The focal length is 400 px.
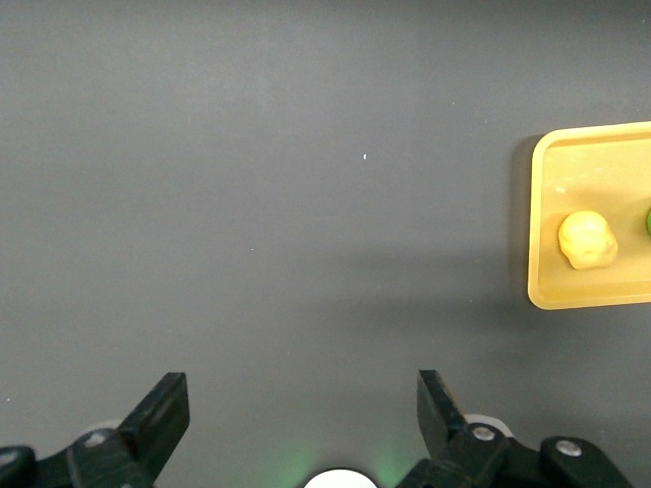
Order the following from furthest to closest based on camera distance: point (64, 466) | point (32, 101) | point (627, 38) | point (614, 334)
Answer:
point (614, 334), point (32, 101), point (627, 38), point (64, 466)

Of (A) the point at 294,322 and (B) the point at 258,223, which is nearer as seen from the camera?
(B) the point at 258,223

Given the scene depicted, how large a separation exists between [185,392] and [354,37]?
0.525m

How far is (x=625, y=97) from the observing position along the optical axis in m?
0.547

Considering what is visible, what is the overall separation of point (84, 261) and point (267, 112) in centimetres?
37.4

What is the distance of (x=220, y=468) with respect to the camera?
0.715 m

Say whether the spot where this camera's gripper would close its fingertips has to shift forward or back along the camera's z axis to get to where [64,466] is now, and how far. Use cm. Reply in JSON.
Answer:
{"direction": "back", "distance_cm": 6.4}

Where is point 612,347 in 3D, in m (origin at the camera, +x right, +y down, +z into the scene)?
(0.468, 0.163, 0.643)

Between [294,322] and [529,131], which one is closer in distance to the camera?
[529,131]

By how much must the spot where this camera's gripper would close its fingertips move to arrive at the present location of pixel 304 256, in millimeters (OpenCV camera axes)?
(-27, -49, 450)

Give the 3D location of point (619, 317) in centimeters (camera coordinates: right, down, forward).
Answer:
(47.0, 11.2, 63.0)

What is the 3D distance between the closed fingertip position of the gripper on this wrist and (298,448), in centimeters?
61.5

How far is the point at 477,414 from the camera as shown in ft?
2.220

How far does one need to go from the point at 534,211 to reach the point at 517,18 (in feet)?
0.866

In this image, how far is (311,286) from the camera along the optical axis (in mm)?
626

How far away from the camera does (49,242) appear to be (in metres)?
0.616

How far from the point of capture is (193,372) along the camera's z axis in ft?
2.192

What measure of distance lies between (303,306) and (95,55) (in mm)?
472

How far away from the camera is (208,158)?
1.902 ft

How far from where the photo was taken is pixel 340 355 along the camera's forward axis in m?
0.655

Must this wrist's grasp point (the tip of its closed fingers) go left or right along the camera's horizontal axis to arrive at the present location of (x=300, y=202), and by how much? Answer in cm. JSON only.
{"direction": "left", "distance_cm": 3.2}

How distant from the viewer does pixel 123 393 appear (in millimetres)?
681

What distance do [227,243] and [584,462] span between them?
0.566 m

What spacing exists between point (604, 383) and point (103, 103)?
2.982 ft

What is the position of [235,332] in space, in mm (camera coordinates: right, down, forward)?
(-153, 139, 648)

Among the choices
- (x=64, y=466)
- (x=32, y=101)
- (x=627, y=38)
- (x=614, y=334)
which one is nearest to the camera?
(x=64, y=466)

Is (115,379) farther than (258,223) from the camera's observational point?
Yes
